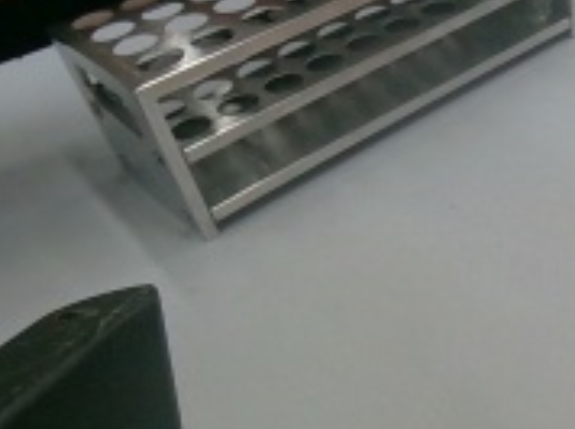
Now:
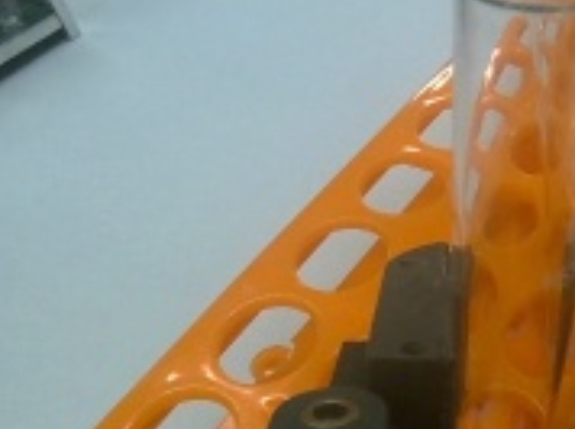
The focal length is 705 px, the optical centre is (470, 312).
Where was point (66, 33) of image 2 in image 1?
[570, 33]
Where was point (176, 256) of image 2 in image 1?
out of view
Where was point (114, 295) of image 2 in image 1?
out of view
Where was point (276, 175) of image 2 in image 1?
out of view
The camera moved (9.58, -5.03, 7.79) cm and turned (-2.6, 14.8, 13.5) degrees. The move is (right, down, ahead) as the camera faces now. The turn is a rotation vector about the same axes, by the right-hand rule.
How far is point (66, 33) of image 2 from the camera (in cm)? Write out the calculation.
Same point in image 1: (570, 33)
Lens distortion: small
Corrected for the turn = (570, 33) rotated by (2.6, -14.8, -13.5) degrees = (315, -2)
Disparity in x = 315 − 66 = 249 px
Pixels from centre = 315 − 470 = -155 px
Depth = (focal length × move right − pixels from centre × move ahead) ÷ disparity = (705 × 9.58 − (-155) × 7.79) ÷ 249 = (6753.9 − (-1207.45)) ÷ 249 = 7961.35 ÷ 249 = 32.0 cm
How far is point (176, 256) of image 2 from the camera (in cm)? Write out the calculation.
Same point in image 1: out of view, so can't triangulate
Estimated depth ≈ 21.4 cm
